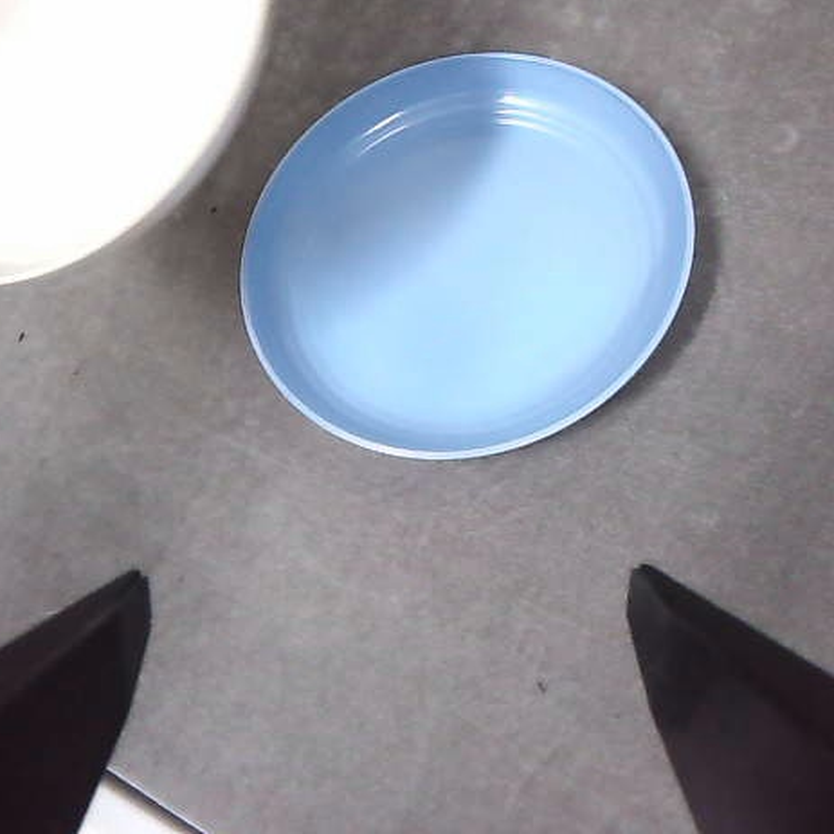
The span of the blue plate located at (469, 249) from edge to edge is 19.8 centimetres.
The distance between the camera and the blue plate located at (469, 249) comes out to 37.5 centimetres.
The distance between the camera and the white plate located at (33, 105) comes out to 35.2 centimetres.
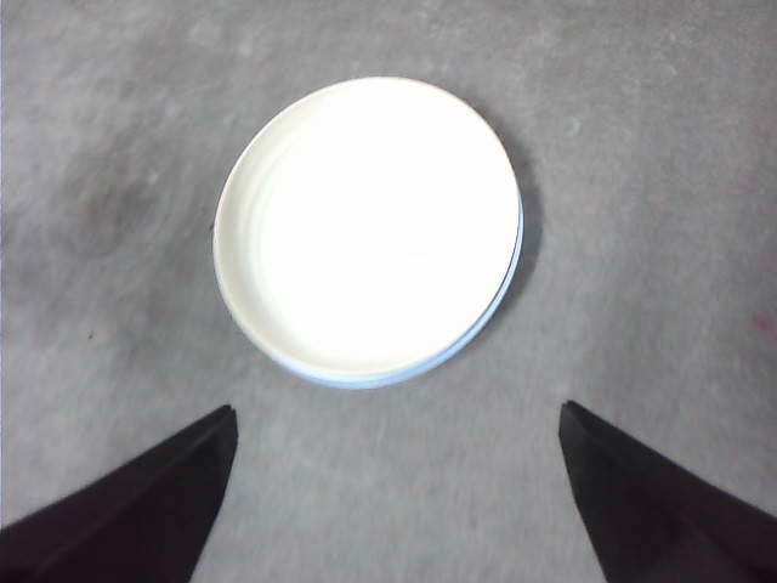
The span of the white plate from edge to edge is 20.8 centimetres.
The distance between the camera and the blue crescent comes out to 32.5 centimetres.
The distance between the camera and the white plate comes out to 38.3 centimetres.
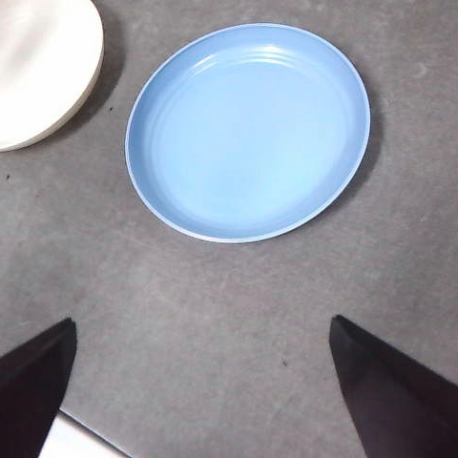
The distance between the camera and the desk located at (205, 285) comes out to 34.3 centimetres.
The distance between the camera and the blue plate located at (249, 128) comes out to 37.1 centimetres.
